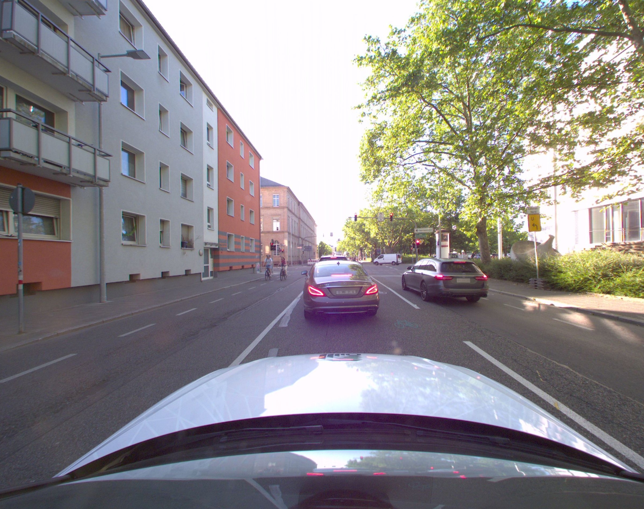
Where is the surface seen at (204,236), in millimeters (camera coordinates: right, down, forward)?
(-7410, -1145, 16962)

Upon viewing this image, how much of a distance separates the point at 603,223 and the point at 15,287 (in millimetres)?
35518

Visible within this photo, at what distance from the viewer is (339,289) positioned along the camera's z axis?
19.0 feet

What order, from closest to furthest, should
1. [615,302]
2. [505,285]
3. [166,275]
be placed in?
[615,302] → [505,285] → [166,275]

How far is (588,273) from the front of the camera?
8.66 metres

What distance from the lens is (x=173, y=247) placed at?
45.2ft

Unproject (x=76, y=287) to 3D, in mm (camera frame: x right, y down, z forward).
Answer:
(-8080, 1077, 9038)

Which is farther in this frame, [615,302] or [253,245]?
[253,245]

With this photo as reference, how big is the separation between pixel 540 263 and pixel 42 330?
16668mm

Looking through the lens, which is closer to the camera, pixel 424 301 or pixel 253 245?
pixel 424 301

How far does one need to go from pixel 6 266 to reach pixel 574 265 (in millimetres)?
17709

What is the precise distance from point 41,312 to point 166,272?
555cm

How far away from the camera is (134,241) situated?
38.6 feet

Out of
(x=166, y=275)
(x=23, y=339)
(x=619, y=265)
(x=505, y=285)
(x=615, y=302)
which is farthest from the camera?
(x=166, y=275)

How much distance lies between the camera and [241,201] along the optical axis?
23.0 meters

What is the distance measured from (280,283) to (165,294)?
6.24 m

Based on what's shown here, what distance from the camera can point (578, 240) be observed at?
2243 centimetres

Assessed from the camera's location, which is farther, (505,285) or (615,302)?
(505,285)

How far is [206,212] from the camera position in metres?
17.3

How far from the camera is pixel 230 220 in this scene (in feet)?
68.1

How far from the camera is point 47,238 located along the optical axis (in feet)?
27.4

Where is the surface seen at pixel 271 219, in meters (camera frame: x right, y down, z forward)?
(-8.68, -5.95, 45.35)

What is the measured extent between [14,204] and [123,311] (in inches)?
154
